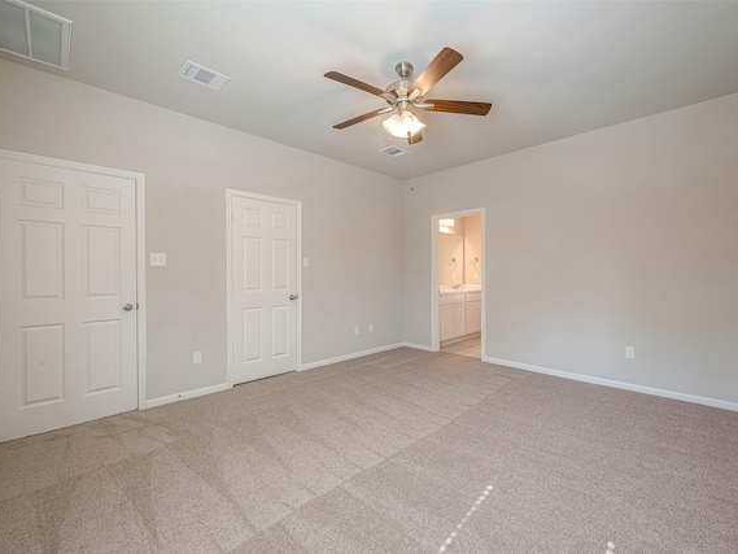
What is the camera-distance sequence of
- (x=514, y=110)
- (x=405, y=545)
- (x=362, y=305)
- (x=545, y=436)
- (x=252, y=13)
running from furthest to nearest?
(x=362, y=305)
(x=514, y=110)
(x=545, y=436)
(x=252, y=13)
(x=405, y=545)

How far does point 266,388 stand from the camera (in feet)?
11.9

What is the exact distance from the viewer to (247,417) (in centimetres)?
294

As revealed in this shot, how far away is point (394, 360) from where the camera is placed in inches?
185

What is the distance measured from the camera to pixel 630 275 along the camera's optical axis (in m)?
3.32

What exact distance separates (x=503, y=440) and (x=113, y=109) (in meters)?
4.23

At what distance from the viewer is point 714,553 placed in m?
1.39

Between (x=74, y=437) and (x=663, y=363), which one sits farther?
(x=663, y=363)

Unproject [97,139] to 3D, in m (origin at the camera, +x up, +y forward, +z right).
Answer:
(1.17, 2.94, -2.29)

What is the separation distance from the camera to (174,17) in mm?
2099

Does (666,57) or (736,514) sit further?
(666,57)

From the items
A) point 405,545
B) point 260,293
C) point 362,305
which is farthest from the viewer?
point 362,305

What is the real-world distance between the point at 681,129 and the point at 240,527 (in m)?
4.68

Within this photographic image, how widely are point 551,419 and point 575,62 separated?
2817mm

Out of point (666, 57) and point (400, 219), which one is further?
point (400, 219)

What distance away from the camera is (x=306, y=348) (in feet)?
14.3

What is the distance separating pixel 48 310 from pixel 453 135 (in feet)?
13.3

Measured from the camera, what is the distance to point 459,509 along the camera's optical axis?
1723 millimetres

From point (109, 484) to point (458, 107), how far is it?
11.0ft

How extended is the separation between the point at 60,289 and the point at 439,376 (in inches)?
145

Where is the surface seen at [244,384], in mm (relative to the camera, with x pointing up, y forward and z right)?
(-1206, 3780, -1380)

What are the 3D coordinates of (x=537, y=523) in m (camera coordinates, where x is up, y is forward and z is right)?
(-1.23, 1.60, 0.85)

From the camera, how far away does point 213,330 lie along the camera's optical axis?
3583 millimetres
